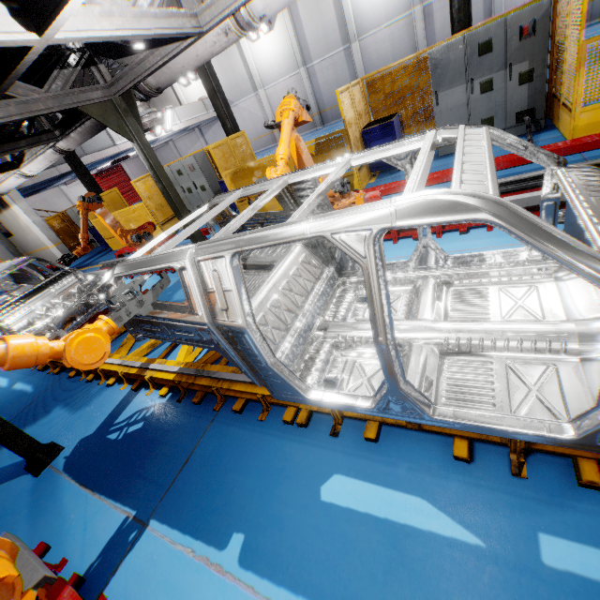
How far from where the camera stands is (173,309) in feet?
7.52

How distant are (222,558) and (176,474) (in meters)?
0.96

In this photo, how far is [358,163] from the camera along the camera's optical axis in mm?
2443

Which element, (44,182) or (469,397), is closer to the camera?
(469,397)

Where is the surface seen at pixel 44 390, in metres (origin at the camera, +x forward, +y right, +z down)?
(5.25, -4.47, 1.58)

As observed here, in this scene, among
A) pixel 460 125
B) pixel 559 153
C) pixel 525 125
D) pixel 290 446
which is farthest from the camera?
pixel 525 125

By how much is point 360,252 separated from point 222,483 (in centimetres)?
237

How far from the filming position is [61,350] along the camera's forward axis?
175cm

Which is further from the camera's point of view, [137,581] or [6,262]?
[6,262]

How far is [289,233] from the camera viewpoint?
1.62 m

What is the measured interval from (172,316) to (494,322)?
250 cm

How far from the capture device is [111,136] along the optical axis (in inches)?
712

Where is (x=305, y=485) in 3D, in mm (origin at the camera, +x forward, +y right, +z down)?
(2355, 40, 1454)

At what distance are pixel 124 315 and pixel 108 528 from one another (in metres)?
2.08

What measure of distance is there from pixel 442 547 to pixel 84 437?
4131mm

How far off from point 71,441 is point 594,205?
5589 millimetres

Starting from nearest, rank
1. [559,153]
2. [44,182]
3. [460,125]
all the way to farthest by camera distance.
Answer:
[460,125], [559,153], [44,182]

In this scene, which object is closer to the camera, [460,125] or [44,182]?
[460,125]

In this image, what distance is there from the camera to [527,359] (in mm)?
2139

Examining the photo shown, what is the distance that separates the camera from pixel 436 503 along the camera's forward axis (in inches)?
77.1

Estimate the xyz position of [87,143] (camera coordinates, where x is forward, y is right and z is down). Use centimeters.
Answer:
(1700, -1203, -885)

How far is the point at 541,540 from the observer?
5.44 feet

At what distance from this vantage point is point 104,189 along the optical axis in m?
28.8
